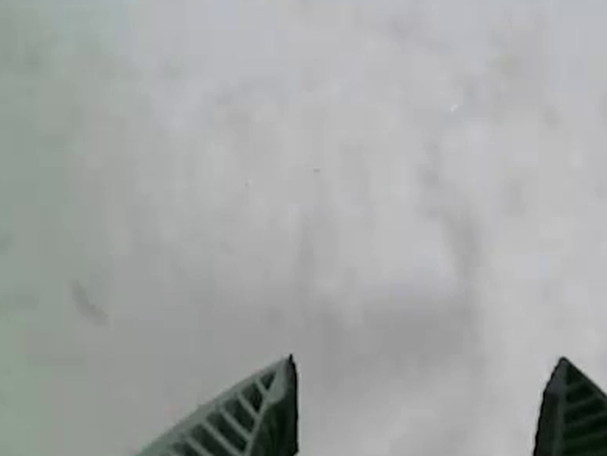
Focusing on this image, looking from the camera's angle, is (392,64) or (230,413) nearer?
(230,413)

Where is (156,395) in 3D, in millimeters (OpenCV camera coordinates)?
(-30, 35, 147)

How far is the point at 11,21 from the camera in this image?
0.149m

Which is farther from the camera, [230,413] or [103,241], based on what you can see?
[103,241]

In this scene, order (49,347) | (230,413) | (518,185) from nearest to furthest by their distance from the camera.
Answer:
(230,413) < (518,185) < (49,347)

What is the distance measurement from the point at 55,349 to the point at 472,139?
9.6 cm

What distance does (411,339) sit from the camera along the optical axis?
0.136 metres

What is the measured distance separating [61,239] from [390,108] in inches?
2.88

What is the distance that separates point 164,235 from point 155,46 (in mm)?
37

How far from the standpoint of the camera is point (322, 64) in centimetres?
13.6

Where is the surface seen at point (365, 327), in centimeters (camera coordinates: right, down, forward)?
(1.2, 1.9, 13.8)

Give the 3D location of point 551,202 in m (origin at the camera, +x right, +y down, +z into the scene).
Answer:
(0.046, -0.005, 0.131)

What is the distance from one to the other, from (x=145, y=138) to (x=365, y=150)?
4.4cm

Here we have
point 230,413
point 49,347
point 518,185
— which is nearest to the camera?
point 230,413

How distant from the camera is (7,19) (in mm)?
149

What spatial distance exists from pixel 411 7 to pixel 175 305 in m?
0.074

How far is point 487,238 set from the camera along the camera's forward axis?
133 mm

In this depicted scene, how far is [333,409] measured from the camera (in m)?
0.140

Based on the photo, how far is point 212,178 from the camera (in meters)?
0.142

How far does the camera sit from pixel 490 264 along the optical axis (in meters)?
0.133

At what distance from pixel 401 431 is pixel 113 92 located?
3.49 inches

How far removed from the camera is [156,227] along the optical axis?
145 millimetres
